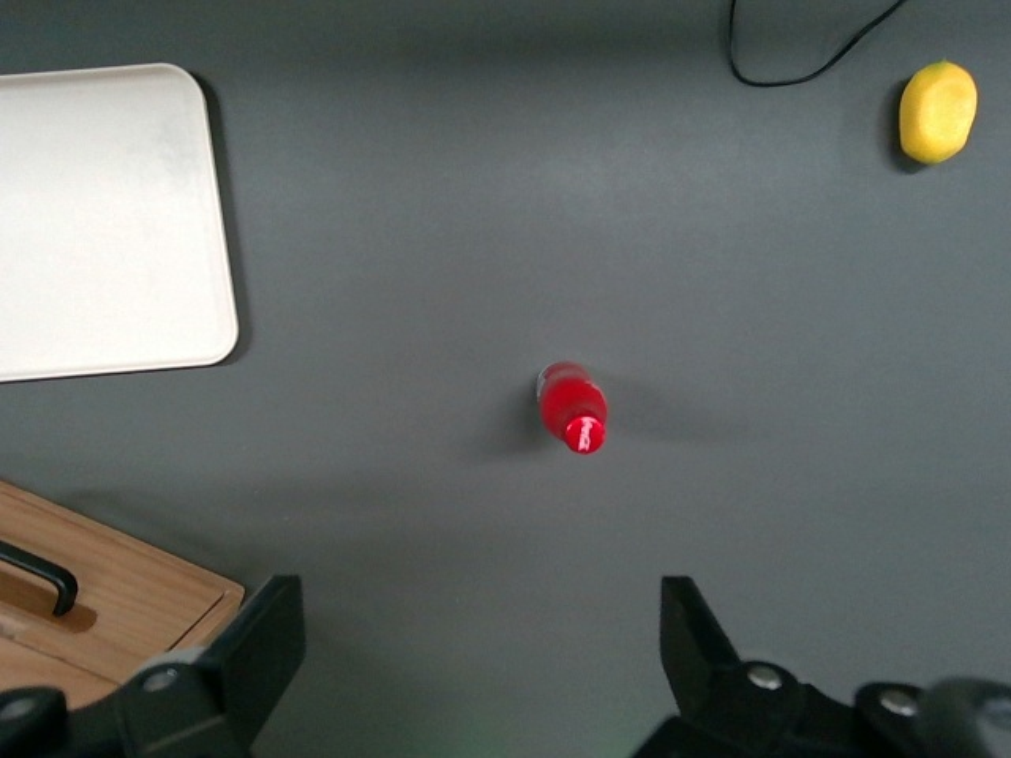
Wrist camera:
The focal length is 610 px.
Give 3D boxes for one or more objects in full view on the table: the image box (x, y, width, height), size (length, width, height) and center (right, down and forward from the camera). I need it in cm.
red bottle: [537, 362, 71, 93], [4.4, 3.9, 20.5], [4.8, 1.2, 49.3] cm
yellow lemon: [899, 60, 79, 104], [8.2, 5.5, 3.9], [37.9, -23.5, 53.8] cm

